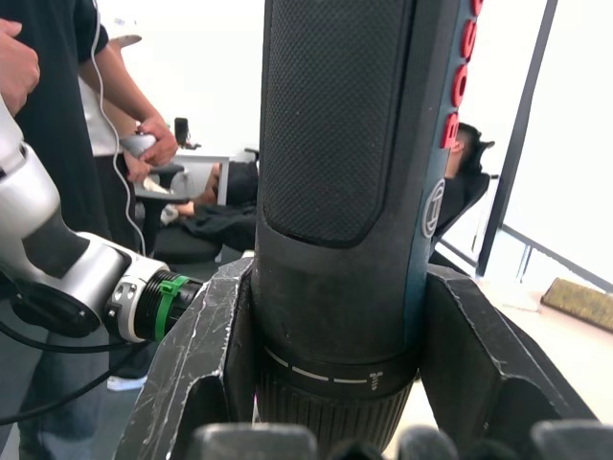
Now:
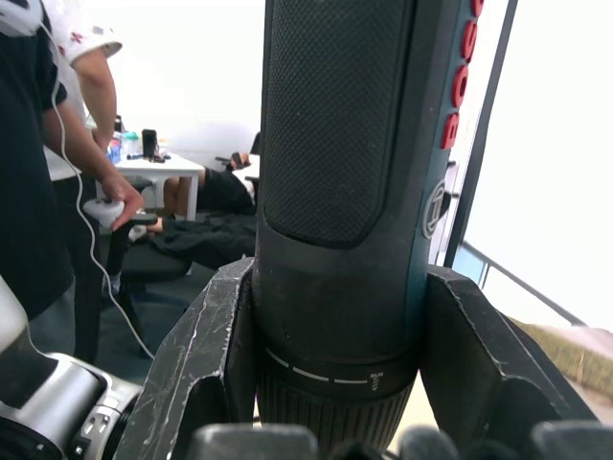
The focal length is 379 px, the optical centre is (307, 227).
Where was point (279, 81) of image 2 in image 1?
on the gripper
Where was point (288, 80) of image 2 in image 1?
on the gripper
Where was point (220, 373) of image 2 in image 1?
on the gripper
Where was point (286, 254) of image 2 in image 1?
on the gripper
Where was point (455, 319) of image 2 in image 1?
on the gripper
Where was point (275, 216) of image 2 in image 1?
on the gripper
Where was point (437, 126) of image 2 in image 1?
on the gripper
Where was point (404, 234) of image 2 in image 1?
on the gripper
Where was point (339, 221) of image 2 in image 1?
moved
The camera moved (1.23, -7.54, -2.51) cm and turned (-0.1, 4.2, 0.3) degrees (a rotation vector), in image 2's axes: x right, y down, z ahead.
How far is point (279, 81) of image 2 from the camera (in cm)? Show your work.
Same point in image 1: it moves with the camera, so can't triangulate
Estimated depth ≈ 6.2 cm
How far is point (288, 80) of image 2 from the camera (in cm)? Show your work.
Same point in image 1: it moves with the camera, so can't triangulate
Estimated depth ≈ 6.0 cm
